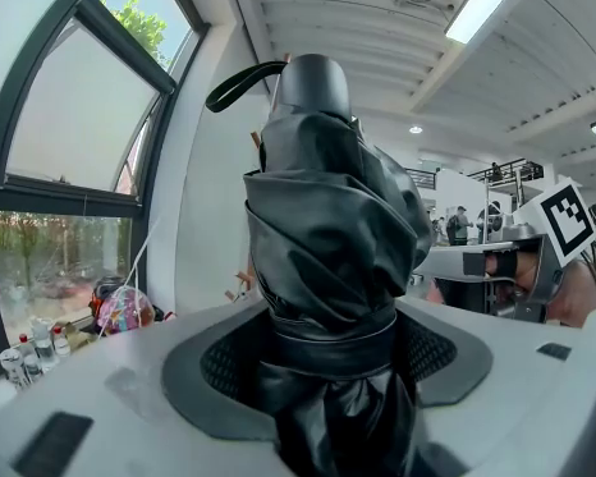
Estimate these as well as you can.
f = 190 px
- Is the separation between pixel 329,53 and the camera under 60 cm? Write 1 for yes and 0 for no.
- 0
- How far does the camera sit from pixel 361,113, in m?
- 2.125 m from the camera.
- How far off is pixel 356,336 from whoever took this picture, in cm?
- That's 8.6 cm.
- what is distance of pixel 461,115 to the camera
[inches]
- Estimated at 69.2 in.
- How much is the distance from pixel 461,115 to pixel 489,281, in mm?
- approx 3124 mm
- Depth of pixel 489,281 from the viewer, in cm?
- Looks like 13.4 cm.
